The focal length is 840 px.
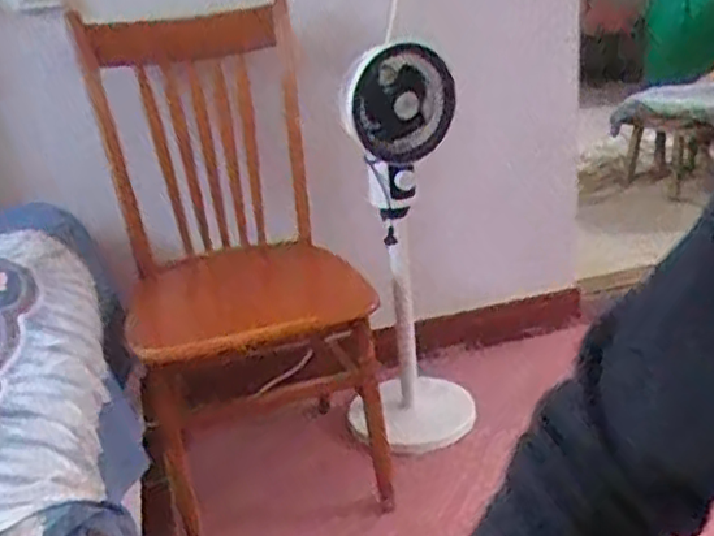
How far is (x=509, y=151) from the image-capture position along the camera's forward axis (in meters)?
2.07

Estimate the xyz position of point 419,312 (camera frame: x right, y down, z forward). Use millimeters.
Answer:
(147, 106, 1968)

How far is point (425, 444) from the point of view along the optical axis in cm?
175.2

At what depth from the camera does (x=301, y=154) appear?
6.707 ft

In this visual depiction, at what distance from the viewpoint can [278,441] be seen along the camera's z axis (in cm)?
183.0

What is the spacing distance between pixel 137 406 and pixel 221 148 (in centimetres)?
75.8

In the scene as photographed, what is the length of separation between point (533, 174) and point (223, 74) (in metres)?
0.84

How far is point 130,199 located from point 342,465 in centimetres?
93.8

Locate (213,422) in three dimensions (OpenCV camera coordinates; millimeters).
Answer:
(-318, 343, 1884)

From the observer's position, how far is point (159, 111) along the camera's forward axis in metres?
2.15

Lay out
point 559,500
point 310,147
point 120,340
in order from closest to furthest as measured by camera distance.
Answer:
point 559,500
point 120,340
point 310,147

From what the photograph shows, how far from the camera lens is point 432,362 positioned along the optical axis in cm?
205.0

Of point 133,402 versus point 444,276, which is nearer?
point 133,402

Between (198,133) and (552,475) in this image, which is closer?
(552,475)

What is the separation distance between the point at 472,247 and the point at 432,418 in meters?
0.50

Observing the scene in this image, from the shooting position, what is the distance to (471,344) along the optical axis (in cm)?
213.5

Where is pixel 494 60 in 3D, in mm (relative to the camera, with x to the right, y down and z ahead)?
(324, -487, 1951)

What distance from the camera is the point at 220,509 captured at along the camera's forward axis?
66.74 inches

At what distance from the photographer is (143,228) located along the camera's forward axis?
7.465 feet

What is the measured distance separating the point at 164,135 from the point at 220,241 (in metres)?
0.43

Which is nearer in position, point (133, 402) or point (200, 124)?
point (133, 402)

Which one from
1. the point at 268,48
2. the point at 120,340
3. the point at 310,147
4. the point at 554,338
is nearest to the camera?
the point at 120,340

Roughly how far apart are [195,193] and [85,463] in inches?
56.92
